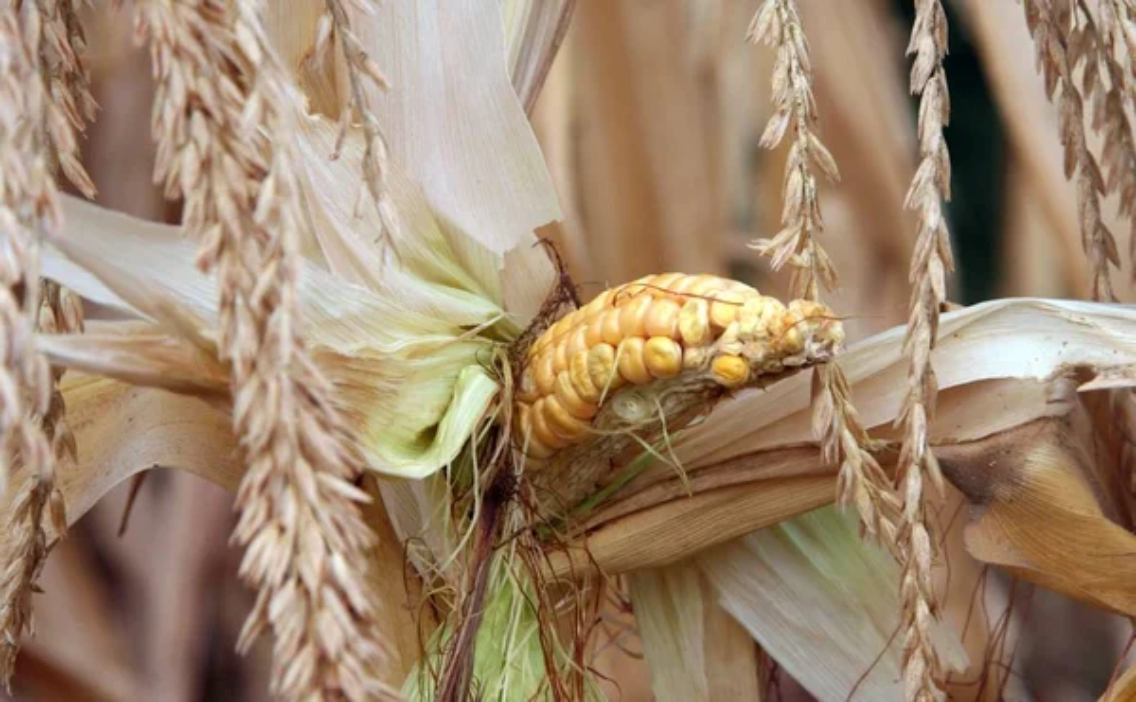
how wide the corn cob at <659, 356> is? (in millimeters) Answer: 40mm
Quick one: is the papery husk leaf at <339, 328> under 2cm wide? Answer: No
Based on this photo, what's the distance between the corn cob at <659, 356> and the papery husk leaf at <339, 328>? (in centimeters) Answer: 8.6cm
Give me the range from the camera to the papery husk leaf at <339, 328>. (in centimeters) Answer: 49.1cm
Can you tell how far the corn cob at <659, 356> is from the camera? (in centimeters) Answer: 48.4cm
